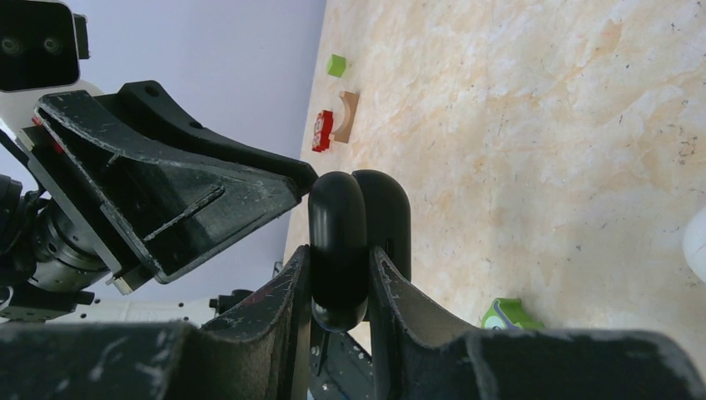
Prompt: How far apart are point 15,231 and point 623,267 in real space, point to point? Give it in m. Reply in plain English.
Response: Just about 0.333 metres.

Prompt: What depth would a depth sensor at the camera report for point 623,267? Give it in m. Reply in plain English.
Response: Point 623,267 sits about 0.179 metres away.

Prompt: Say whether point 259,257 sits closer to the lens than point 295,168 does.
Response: no

